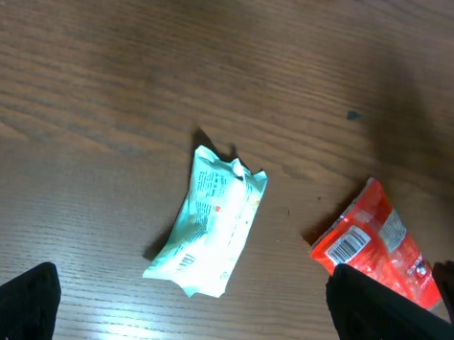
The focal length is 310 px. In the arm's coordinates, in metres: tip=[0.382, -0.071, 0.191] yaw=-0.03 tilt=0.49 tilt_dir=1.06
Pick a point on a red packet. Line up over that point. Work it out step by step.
Red packet: pixel (366, 241)
Spot straight below the gripper: (137, 201)
Offset right in the image ≈ 0.223 m
Offset up in the image ≈ -0.040 m
Image right, in the arm's axes = (cos(yaw), sin(yaw)) = (cos(-0.03), sin(-0.03)) = (1.000, -0.030)
Image up, in the arm's axes = (-sin(yaw), cos(yaw)) = (0.030, 1.000)
Move = offset right × image right + offset up × image up = 0.223 × (1.000, -0.030) + (-0.040) × (0.030, 1.000) = (0.222, -0.047) m
Target = tip + move = (0.382, -0.071) + (0.222, -0.047) = (0.604, -0.118) m
Length of the move = √(0.222² + (-0.047)²) = 0.227 m
Lined up before moving (within 0.02 m)? 0.227 ≥ 0.02, so no
